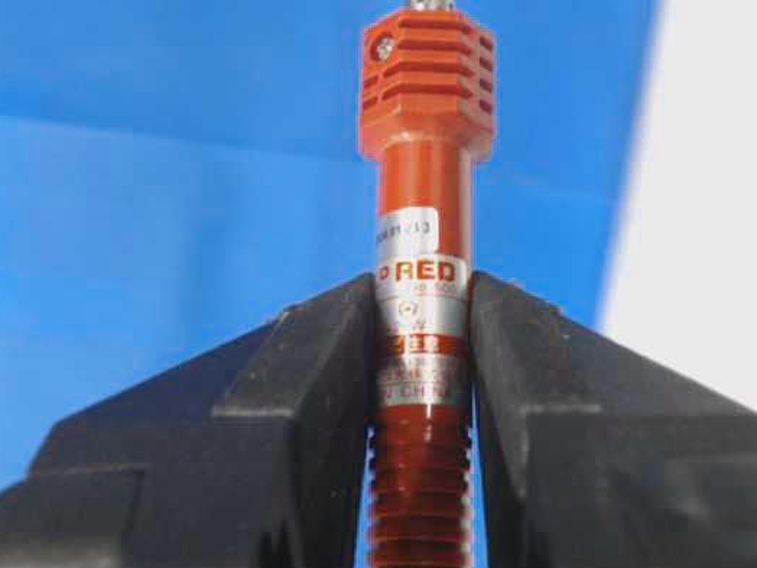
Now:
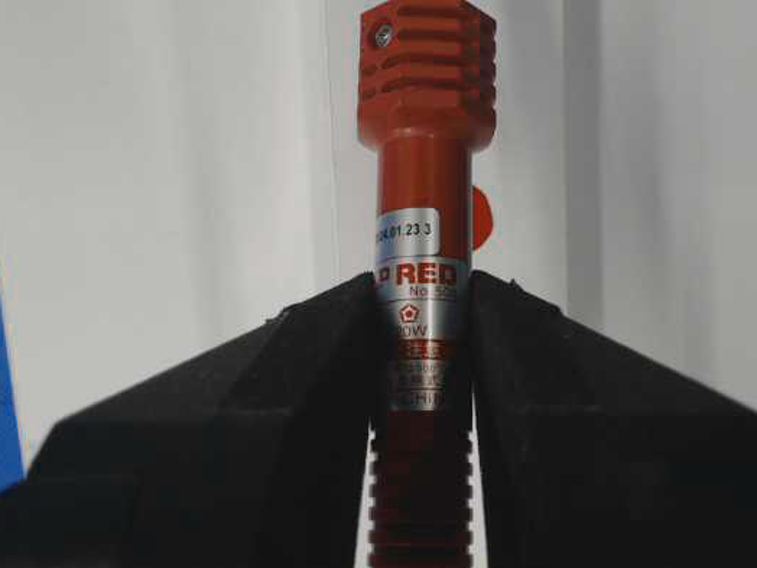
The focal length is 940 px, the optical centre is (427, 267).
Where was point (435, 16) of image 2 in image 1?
moved
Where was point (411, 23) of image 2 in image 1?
moved
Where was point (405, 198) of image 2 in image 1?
moved
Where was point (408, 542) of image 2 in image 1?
moved
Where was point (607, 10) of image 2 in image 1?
out of view
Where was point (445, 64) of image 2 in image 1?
moved
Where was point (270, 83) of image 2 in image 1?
out of view
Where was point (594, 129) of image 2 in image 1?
out of view
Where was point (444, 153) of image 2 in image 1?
moved
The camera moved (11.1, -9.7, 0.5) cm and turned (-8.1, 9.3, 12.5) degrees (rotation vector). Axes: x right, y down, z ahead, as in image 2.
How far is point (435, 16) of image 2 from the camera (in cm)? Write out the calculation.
Same point in image 1: it moved, so can't triangulate
Estimated depth: about 15.4 cm
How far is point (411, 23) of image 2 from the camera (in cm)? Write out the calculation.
Same point in image 1: it moved, so can't triangulate
Estimated depth: about 15.3 cm
